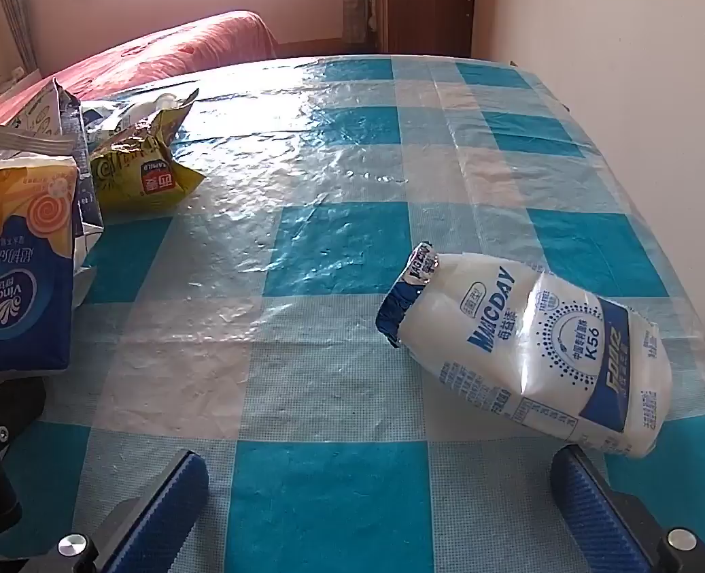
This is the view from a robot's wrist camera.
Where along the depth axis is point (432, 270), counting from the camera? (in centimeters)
12.5 cm.

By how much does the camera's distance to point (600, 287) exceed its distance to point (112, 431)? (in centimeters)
3.0 cm.

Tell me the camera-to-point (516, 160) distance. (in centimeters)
21.3 cm.

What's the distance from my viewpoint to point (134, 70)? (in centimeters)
81.1 cm.

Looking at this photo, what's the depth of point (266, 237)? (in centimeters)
17.7 cm.

